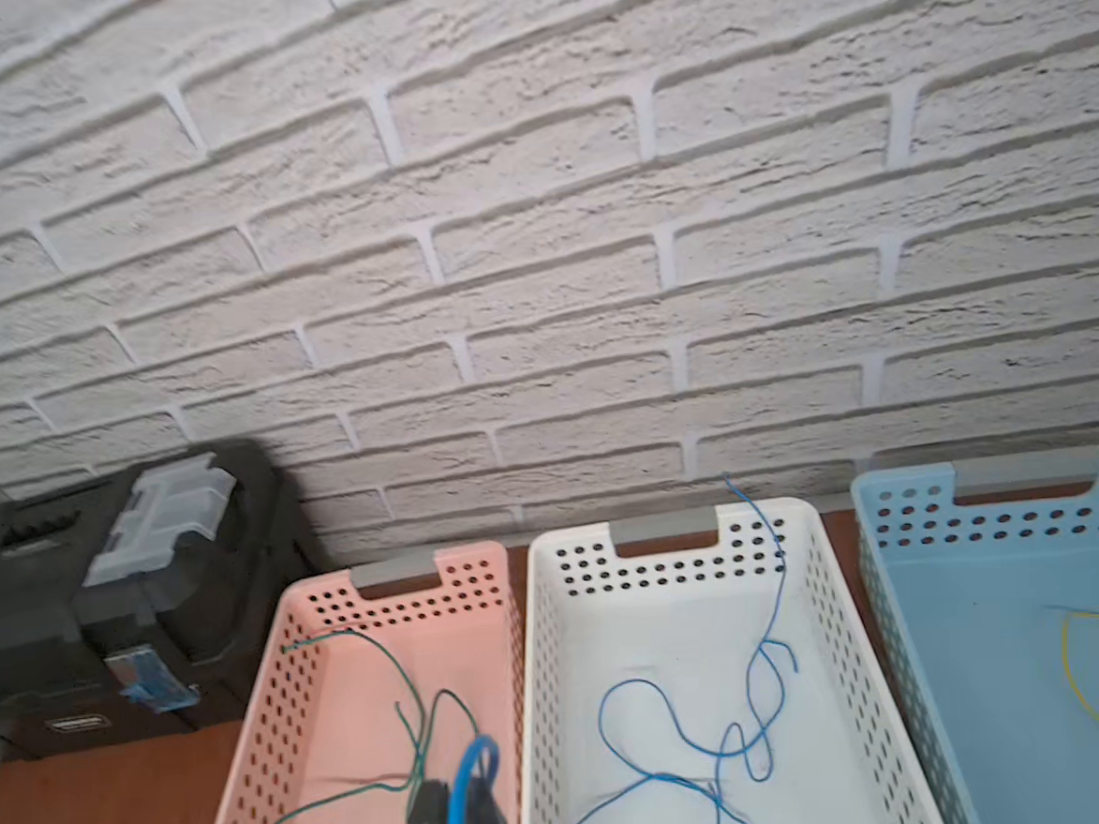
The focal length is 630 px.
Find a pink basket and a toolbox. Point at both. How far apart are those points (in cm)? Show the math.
Pink basket: pixel (324, 741), depth ≈ 53.3 cm
Toolbox: pixel (68, 621), depth ≈ 49.2 cm
Offset in the image plane ≈ 21.7 cm
Depth offset = 53.3 − 49.2 = 4.1 cm
Straight-line distance = √(offset in the image plane² + depth offset²) = √(21.7² + 4.1²) = 22.1 cm
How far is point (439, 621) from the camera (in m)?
0.572
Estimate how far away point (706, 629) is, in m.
0.496
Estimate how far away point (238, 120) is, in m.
0.443
